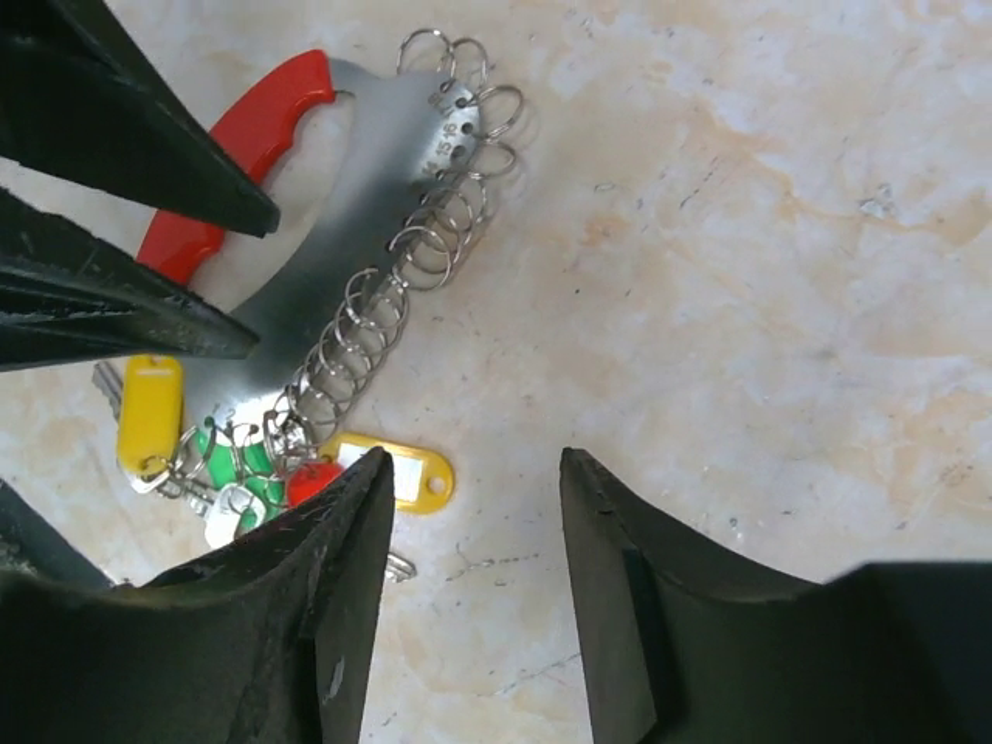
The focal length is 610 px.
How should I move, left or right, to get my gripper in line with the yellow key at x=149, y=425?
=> left
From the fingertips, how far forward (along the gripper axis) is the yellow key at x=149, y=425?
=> 46 millimetres
